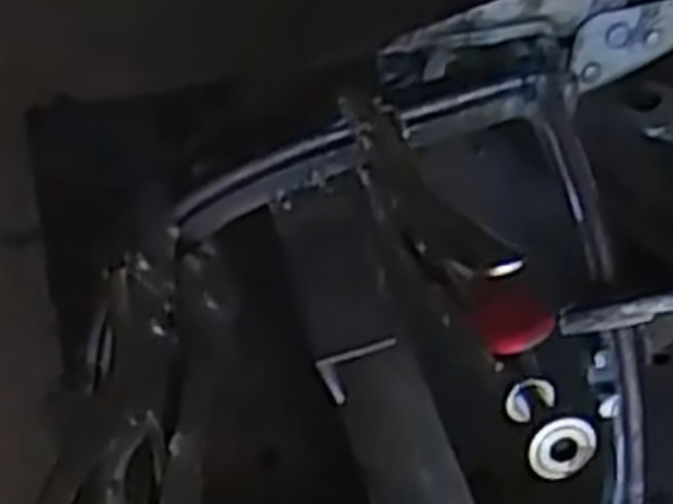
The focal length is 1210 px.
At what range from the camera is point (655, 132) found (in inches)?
23.16

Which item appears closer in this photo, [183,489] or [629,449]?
[183,489]

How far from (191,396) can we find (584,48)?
18.2 cm

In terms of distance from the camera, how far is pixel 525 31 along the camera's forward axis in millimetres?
420

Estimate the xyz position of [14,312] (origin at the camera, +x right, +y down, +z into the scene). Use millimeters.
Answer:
(-407, 77, 1580)

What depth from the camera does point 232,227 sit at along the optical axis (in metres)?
0.42

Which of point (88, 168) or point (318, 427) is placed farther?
point (88, 168)

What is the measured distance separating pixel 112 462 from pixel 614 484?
0.558ft

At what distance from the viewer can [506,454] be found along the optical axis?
0.45 metres

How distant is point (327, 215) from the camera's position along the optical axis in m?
0.41

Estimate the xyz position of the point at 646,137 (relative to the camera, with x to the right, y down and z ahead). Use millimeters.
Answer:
(153, -57, 587)

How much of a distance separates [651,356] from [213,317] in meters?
0.18

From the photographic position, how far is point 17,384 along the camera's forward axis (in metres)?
1.57

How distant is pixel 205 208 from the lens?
1.352ft

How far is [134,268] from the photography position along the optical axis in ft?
1.22

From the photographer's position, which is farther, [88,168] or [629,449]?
[88,168]

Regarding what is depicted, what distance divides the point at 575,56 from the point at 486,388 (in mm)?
124

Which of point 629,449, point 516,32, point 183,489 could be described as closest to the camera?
point 183,489

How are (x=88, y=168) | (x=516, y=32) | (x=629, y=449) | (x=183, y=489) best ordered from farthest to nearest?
(x=88, y=168) → (x=516, y=32) → (x=629, y=449) → (x=183, y=489)

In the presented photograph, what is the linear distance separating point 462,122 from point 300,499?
14.6 centimetres

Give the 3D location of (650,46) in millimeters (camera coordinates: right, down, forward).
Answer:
(113, -74, 432)

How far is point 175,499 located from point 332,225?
0.12m

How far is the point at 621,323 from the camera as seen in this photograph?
36.0 centimetres
